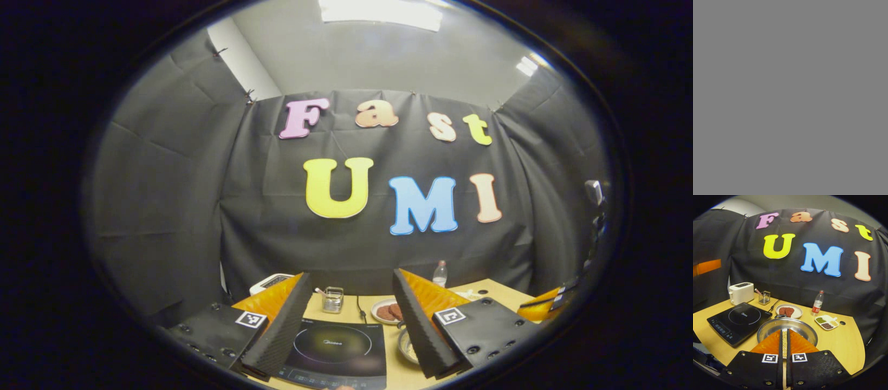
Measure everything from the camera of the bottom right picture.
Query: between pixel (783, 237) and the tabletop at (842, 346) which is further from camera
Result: Pixel (783, 237), by depth.
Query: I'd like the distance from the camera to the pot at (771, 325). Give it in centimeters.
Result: That's 40.6 cm.
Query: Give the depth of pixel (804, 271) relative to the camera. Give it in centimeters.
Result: I'd estimate 72.8 cm.
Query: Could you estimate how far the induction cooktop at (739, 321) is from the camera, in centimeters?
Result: Maybe 37.0 cm.
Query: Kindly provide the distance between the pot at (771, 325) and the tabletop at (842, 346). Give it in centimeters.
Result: I'd say 41.8 cm.
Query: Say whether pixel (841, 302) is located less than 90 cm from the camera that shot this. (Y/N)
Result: Y
